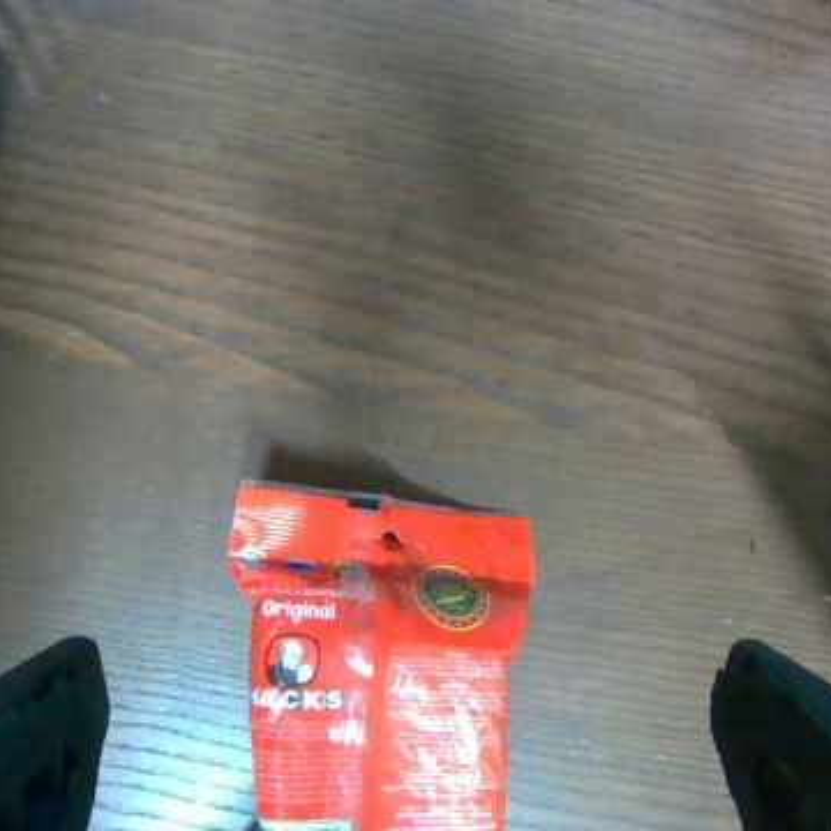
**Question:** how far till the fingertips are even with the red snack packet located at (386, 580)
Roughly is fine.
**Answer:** 5 inches.

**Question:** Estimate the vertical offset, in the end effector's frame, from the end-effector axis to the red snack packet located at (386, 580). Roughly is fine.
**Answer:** Down 4 inches.

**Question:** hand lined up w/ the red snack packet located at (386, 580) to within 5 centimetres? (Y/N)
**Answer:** N.

